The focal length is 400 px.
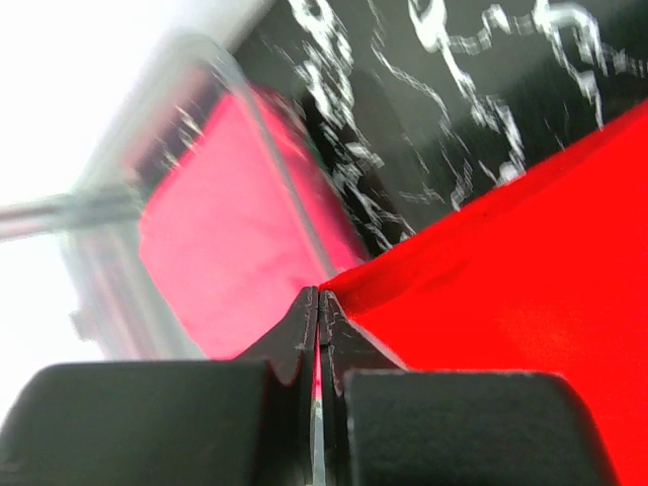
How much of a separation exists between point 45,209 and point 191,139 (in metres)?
0.17

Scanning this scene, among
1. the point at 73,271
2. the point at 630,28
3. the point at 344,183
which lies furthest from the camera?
the point at 73,271

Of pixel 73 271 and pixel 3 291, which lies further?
pixel 73 271

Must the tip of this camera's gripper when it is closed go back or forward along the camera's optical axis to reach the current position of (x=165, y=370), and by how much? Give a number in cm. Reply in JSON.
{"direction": "back", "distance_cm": 11.5}

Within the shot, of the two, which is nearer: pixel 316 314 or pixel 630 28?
pixel 316 314

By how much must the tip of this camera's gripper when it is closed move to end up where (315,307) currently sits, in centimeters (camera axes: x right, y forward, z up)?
(-0.1, -3.0, 0.1)

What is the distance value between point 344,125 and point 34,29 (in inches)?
7.62

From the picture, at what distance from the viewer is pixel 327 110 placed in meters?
0.28

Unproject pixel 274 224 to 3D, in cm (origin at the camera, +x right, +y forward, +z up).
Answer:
(-3.5, 27.1, 1.5)

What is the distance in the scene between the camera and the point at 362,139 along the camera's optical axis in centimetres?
27.4

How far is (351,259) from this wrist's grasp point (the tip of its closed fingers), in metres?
0.11

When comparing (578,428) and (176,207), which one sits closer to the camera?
(578,428)

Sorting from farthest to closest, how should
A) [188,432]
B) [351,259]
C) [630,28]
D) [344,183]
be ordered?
[344,183] > [351,259] > [630,28] > [188,432]

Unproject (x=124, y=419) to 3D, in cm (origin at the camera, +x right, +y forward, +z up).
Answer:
(-1.6, 3.2, -1.4)

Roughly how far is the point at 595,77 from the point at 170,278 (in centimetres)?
34.4

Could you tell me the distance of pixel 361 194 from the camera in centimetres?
28.6

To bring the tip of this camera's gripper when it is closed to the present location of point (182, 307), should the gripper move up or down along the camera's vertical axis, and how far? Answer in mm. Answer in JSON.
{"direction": "down", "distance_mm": 37}

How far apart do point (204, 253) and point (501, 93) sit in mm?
243

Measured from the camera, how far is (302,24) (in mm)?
278

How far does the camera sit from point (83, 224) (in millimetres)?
413

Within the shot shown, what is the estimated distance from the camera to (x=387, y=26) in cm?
24.5

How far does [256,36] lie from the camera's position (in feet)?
0.99

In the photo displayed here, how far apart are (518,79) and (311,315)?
7.32 inches

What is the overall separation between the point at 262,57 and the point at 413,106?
132 mm

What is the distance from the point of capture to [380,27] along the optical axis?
24.8 cm

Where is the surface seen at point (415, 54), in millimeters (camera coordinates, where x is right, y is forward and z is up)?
(55, 240, 118)

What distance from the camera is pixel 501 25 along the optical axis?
0.21m
